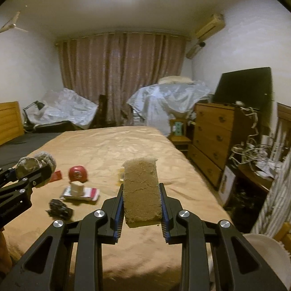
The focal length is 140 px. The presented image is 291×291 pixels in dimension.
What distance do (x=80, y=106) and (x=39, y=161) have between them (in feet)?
7.662

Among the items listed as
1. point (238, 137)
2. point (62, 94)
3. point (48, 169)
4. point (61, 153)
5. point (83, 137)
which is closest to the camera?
point (48, 169)

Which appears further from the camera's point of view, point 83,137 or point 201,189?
point 83,137

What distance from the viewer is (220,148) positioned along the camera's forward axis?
1176mm

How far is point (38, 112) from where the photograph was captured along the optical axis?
62.61 inches

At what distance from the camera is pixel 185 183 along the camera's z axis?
0.476 m

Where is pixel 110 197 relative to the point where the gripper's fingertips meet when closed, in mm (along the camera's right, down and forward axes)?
(-113, 125, 289)

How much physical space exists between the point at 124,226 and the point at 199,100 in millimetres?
1957

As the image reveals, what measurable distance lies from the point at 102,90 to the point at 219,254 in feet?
9.019

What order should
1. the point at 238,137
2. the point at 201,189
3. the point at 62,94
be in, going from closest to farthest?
the point at 201,189 < the point at 238,137 < the point at 62,94

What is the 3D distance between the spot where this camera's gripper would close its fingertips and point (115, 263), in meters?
0.226

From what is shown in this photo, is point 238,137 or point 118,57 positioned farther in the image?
point 118,57

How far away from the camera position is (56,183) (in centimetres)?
46.1

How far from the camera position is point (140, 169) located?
0.109 meters

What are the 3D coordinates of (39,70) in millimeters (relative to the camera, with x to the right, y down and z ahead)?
(-1857, -1370, 1618)

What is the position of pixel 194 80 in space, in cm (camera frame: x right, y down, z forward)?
(95.5, -126.1, 233.0)

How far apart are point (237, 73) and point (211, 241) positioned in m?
1.838

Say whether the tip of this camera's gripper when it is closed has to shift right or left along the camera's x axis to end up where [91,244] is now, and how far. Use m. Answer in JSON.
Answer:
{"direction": "left", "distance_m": 0.024}

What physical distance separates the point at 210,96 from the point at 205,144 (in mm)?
644

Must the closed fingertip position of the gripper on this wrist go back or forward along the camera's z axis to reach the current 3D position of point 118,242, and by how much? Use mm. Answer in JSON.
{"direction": "forward", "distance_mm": 128}

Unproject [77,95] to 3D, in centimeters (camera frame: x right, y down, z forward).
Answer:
(-129.4, -97.1, 226.8)

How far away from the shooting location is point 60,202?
1.078ft

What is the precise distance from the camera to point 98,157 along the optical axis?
73.8 cm

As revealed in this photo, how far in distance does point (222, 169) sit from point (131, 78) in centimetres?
220.2

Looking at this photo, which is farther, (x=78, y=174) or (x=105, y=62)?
(x=105, y=62)

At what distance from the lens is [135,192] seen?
9.6 centimetres

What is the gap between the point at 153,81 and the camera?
8.171 ft
